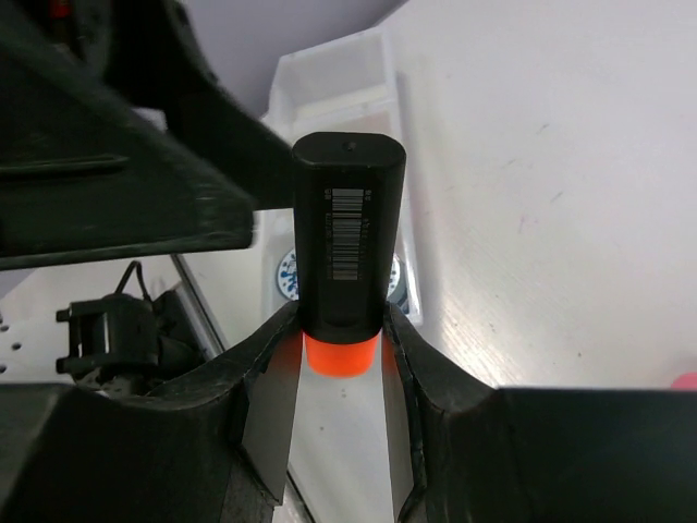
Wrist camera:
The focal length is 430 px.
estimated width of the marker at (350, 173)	2.4 cm
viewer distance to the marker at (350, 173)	8.7 cm
